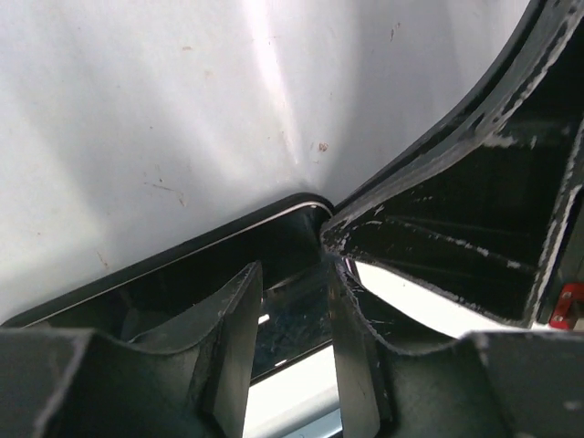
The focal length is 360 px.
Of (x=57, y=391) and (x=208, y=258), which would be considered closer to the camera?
(x=57, y=391)

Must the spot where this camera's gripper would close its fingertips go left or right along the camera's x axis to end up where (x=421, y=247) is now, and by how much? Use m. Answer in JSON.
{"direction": "right", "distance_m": 0.048}

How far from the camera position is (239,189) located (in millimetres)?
153

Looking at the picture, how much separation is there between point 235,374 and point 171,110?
10.0 cm

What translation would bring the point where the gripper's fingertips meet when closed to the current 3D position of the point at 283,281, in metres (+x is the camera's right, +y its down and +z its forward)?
(-0.003, 0.009, 0.011)

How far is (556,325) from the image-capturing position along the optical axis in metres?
0.108

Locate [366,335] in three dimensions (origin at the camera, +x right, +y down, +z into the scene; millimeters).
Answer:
(15, 23, 73)

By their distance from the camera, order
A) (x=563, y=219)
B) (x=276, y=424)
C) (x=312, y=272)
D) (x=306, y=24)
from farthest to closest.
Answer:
1. (x=276, y=424)
2. (x=312, y=272)
3. (x=306, y=24)
4. (x=563, y=219)

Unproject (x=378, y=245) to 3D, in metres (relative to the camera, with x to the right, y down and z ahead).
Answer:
(0.033, 0.009, 0.140)

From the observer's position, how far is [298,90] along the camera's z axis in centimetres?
14.9

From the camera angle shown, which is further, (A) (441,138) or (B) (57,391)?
(A) (441,138)

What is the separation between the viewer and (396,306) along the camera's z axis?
192mm

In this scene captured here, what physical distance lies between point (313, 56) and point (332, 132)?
0.032 meters

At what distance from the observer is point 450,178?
109 millimetres

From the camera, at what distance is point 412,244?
131mm

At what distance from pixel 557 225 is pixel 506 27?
0.402 feet

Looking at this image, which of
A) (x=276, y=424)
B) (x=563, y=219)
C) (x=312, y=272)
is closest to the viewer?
(x=563, y=219)

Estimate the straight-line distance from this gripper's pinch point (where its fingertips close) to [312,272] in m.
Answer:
0.018

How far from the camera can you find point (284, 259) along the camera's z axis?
15.8 centimetres

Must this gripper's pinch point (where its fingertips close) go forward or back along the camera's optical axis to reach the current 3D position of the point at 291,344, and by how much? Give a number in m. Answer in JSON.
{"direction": "forward", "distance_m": 0.020}

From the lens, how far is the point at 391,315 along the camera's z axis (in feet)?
0.288

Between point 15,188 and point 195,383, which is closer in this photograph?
point 195,383

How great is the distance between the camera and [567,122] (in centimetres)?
8.1

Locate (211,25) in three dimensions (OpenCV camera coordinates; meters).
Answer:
(-0.032, -0.074, 0.134)

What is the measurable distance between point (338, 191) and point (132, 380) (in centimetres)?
13.2

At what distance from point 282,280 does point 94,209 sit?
83 millimetres

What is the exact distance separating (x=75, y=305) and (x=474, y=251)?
0.489 feet
